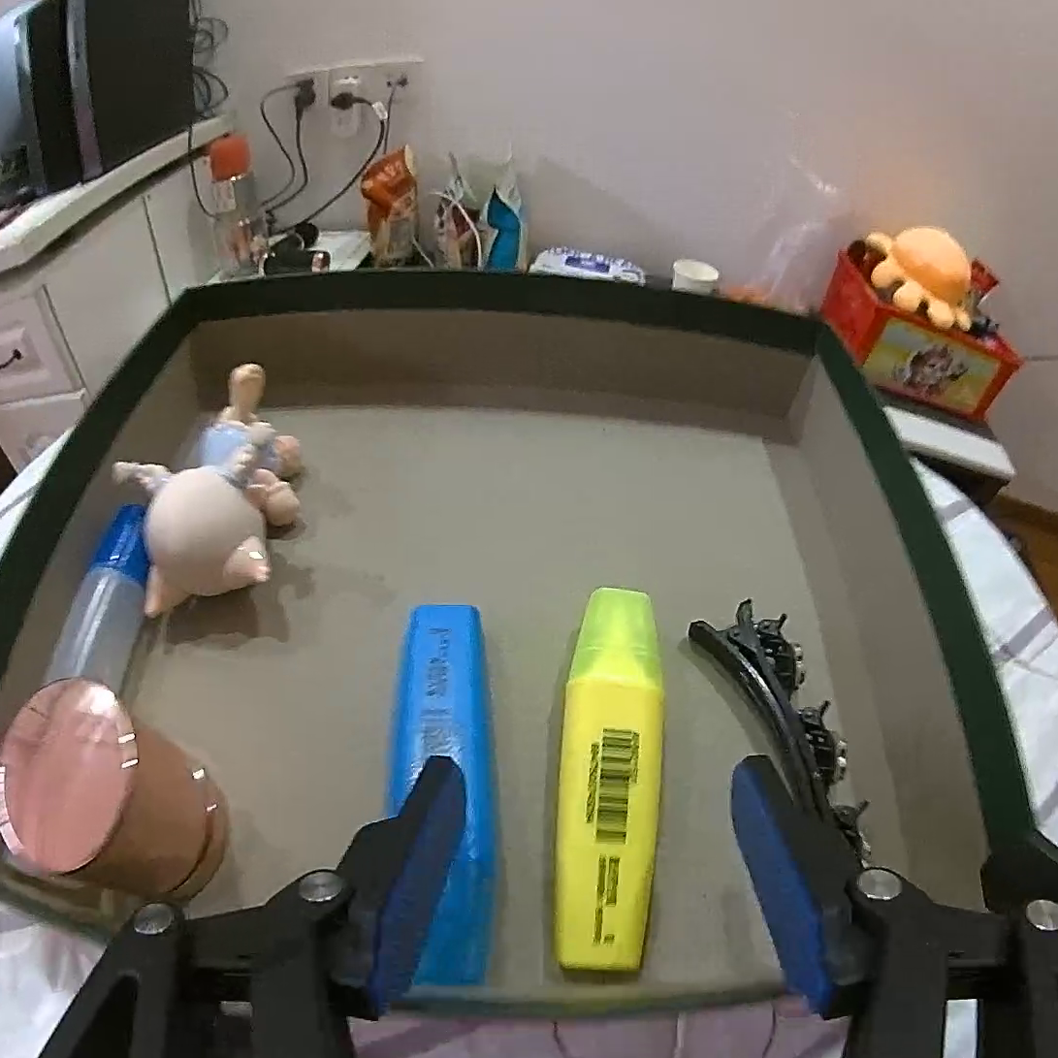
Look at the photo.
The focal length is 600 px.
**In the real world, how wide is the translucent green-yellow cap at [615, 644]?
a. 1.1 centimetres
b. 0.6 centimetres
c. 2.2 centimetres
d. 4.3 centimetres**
c

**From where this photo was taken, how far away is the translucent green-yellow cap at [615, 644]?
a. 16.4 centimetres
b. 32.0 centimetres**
a

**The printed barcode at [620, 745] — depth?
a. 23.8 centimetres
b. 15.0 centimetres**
b

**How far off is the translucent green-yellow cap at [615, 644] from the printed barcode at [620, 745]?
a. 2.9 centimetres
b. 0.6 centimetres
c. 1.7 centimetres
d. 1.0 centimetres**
a

